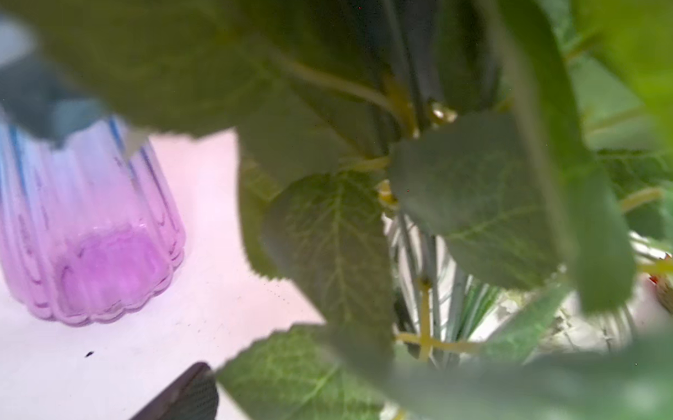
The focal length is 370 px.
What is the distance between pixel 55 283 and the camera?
27.3 centimetres

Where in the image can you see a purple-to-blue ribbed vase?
(91, 223)

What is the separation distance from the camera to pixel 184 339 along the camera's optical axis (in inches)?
12.33

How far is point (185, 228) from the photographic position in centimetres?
37.3

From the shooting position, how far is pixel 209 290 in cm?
34.0

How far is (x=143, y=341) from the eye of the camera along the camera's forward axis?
30.7cm

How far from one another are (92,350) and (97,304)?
3.2cm

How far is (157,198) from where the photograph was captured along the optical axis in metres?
0.274

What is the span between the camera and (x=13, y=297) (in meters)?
0.292

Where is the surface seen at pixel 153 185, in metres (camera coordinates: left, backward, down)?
(0.118, -0.268, -0.017)

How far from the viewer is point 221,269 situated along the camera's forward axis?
13.88 inches

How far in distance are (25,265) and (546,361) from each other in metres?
0.300

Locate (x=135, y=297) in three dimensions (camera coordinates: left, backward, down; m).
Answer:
(0.143, -0.307, 0.058)

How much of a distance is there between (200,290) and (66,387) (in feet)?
0.308

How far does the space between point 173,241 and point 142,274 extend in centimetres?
2.9
